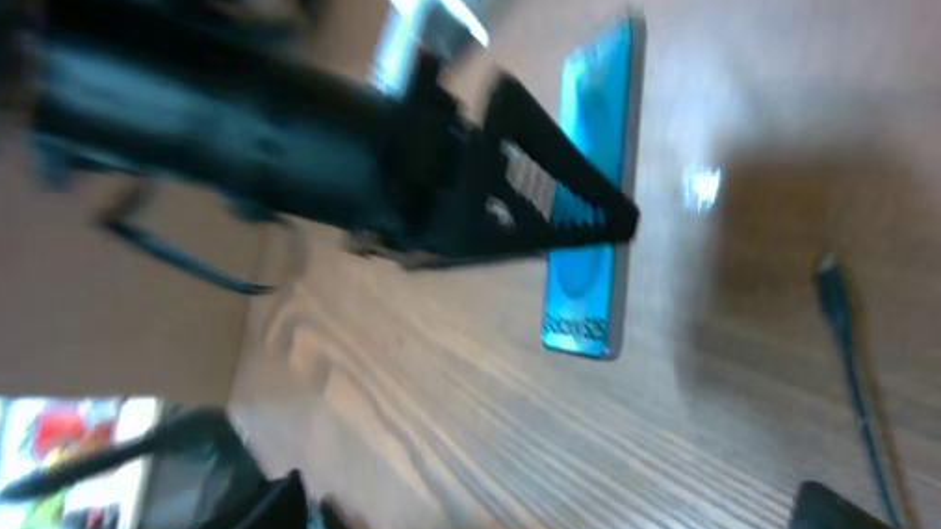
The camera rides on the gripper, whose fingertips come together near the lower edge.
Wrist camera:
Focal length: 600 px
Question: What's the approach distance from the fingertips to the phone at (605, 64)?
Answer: 20.0 centimetres

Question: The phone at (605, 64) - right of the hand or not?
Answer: Yes

